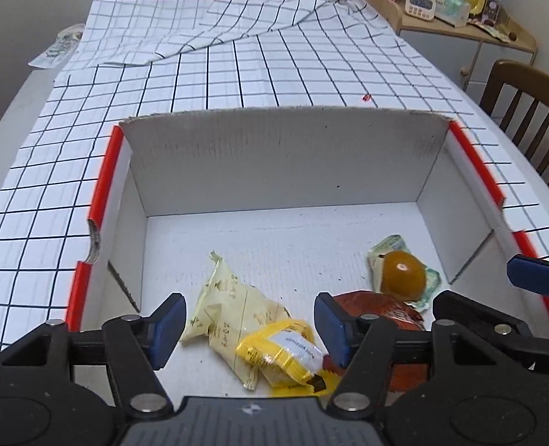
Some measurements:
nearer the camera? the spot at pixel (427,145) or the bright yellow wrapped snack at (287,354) bright yellow wrapped snack at (287,354)
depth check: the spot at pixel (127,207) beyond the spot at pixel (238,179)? no
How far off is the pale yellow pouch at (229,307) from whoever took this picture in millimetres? 223
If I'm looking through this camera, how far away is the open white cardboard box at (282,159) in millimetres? 284
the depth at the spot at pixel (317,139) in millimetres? 273
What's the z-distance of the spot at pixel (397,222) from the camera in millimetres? 329
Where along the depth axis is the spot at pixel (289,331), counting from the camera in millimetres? 212
